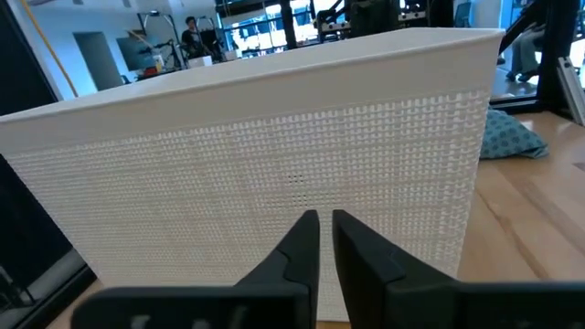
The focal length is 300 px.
[request] Camera-to-pixel <334, 280> range?
[reply] Its depth is about 0.229 meters.
[request] Depth to pixel <90, 204>, please.
[reply] 0.226 meters, roughly.
[request] Tell me if pixel <433, 93> is farther away than pixel <228, 167>. (Y/N)
[reply] N
[request] Along the viewing direction, how far away is pixel <343, 184>?
[reply] The depth is 0.184 meters.
